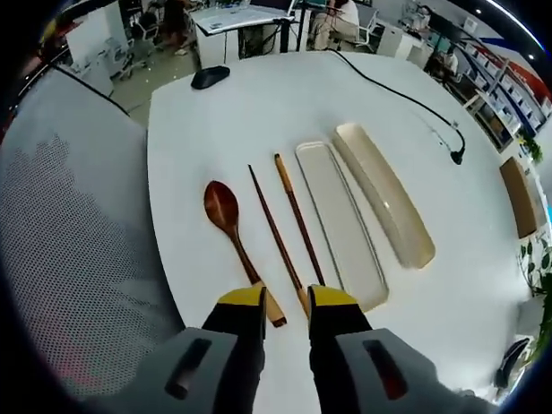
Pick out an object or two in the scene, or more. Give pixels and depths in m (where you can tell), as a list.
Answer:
- case tray (340, 221): 0.227 m
- cable (394, 91)
- round table (255, 100): 0.326 m
- computer mouse (209, 76): 0.339 m
- spoon (233, 233): 0.211 m
- chopsticks (276, 232): 0.218 m

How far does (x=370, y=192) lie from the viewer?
0.773 ft

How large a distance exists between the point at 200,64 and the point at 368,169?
294.7 centimetres

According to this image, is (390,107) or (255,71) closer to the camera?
(390,107)

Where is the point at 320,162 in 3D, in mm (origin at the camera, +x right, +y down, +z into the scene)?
(64, -64, 263)

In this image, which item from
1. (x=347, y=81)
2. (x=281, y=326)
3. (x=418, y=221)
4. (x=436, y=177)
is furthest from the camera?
(x=347, y=81)

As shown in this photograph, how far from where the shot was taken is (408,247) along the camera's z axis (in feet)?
0.656

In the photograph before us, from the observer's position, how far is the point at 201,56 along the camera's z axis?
4.745 feet

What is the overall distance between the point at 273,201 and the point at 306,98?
0.789ft

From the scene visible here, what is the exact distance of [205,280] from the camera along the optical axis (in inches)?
7.67

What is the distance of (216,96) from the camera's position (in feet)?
1.103

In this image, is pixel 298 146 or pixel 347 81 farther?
pixel 347 81

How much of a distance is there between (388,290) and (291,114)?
0.317 meters

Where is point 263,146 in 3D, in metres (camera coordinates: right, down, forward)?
(-0.019, -0.091, 0.275)

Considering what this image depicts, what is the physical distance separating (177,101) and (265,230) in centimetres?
35.3

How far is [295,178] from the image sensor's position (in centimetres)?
25.2

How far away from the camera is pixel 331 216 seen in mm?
229

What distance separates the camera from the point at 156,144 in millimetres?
280
